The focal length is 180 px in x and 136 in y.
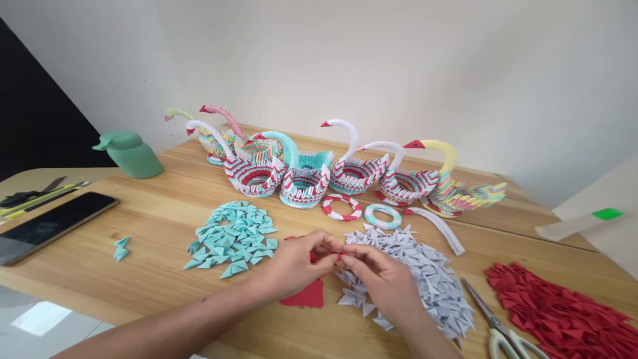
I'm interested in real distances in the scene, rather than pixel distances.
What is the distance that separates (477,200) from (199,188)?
0.657 m

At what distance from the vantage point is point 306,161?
52.8 cm

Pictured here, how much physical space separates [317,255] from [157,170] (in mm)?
468

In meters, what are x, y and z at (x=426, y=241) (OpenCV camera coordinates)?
(0.230, 0.179, 0.418)

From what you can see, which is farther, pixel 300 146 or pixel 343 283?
pixel 300 146

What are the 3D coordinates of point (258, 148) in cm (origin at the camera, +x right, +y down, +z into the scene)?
(-18.2, -12.3, 51.6)

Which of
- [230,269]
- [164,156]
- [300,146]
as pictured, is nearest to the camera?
[230,269]

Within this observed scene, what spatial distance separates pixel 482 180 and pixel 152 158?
1.068 metres

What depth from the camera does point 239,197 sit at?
1.381 ft

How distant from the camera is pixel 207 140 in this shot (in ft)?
1.528

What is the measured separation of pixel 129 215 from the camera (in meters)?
0.322

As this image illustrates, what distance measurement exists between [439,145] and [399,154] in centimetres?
9.8

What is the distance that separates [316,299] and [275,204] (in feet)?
0.776

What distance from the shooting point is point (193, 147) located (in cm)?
57.1

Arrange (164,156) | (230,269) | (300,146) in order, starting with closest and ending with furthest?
(230,269)
(164,156)
(300,146)

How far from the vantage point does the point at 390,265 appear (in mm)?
236

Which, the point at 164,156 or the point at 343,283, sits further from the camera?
the point at 164,156

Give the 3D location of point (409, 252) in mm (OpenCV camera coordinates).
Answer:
(171, 185, 365)

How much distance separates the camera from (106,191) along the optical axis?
1.172 feet

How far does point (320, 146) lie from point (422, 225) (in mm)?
537

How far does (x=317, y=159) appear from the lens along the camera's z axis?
0.522m

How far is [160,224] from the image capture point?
318 mm
